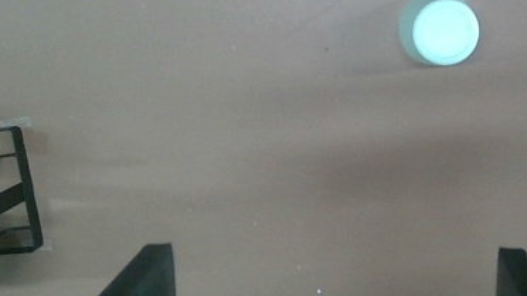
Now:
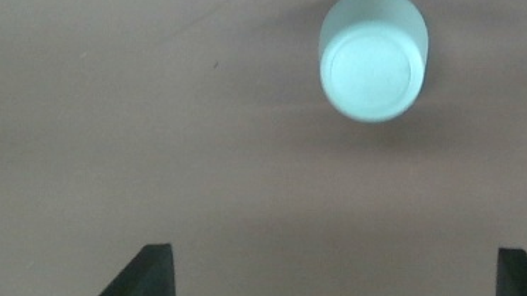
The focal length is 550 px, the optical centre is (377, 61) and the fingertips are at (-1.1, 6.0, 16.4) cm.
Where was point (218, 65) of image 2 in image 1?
[328, 49]
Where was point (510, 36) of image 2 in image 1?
out of view
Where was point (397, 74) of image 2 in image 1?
[463, 31]
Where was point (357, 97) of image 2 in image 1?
[438, 48]
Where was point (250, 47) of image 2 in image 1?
[350, 34]
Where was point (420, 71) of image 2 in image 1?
[477, 30]
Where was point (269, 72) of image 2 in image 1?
[364, 50]
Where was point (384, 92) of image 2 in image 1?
[455, 44]
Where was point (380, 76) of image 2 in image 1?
[452, 33]
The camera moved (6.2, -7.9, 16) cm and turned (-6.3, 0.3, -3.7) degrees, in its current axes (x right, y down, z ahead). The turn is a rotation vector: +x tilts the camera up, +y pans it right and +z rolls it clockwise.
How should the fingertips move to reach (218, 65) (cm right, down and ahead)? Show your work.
In image 1: (328, 49)
Lens distortion: small
Corrected for the turn = (328, 49) rotated by (6.3, -0.3, 3.7) degrees = (328, -15)
Disparity in x = 328 - 218 = 110 px
Pixels from centre = 328 - 377 = -49 px
Depth = (focal length * move right - pixels from centre * move ahead) / disparity = (550 * 6.2 - (-49) * 16) / 110 = (3410 - (-784)) / 110 = 4194 / 110 = 38.1 cm
Right of the camera = (x - centre x) * depth / focal length = (218 - 377) * 38.1 / 550 = -11.0 cm
Down from the camera = (y - centre y) * depth / focal length = (65 - 61) * 38.1 / 550 = 0.3 cm
From the fingertips = (right, down, depth) - fingertips = (-11.0, 0.3, 38.1) - (-1.1, 6.0, 16.4) = (-9.9, -5.7, 21.7) cm
If I closed now, would that point be between the fingertips? no
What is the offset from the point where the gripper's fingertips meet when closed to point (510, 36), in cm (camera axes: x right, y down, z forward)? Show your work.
In image 1: out of view, so can't triangulate
Depth by eye ≈ 37.9 cm
Right of the camera = (x - centre x) * depth / focal length = (510 - 377) * 37.9 / 550 = 9.2 cm
Down from the camera = (y - centre y) * depth / focal length = (36 - 61) * 37.9 / 550 = -1.7 cm
From the fingertips = (right, down, depth) - fingertips = (9.2, -1.7, 37.9) - (-1.1, 6.0, 16.4) = (10.3, -7.7, 21.5) cm
If I closed now, would that point be between the fingertips? no
